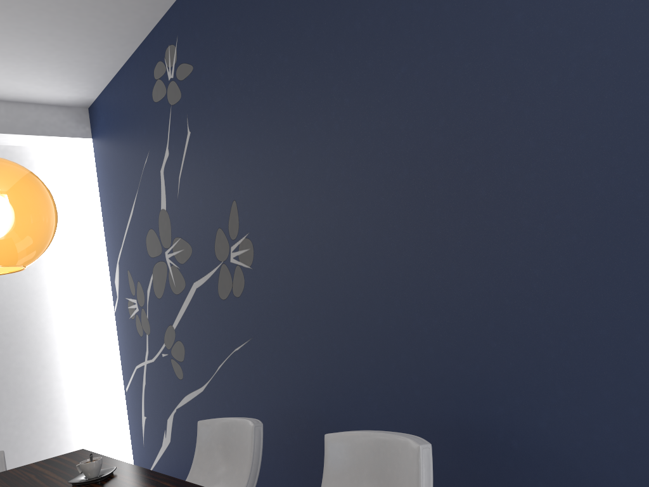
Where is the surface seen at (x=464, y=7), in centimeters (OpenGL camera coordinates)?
(52, 87, -208)

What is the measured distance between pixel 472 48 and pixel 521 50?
204 mm

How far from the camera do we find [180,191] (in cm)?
397

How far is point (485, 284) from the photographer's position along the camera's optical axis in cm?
209

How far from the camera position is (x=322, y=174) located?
2.77 metres

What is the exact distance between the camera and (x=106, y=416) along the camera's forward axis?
5.24 metres

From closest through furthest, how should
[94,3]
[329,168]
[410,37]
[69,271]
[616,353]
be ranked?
[616,353] < [410,37] < [329,168] < [94,3] < [69,271]

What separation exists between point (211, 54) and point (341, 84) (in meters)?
1.28

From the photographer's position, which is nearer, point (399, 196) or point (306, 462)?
point (399, 196)

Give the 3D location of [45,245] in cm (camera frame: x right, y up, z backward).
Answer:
(-75, -1, -151)

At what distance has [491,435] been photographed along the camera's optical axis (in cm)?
211

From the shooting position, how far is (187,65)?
377 centimetres

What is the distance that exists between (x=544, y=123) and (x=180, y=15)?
2830 mm

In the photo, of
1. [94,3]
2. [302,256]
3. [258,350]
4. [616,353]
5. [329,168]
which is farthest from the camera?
[94,3]

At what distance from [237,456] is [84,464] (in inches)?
31.8

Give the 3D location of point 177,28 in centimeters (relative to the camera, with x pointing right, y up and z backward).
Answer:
(-101, 147, -385)

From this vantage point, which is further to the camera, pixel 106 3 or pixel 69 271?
pixel 69 271

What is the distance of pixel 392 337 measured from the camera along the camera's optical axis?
247 centimetres

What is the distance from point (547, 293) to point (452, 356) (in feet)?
1.62

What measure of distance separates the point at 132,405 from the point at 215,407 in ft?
5.11

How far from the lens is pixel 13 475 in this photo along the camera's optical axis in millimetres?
2480

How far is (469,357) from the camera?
216 centimetres
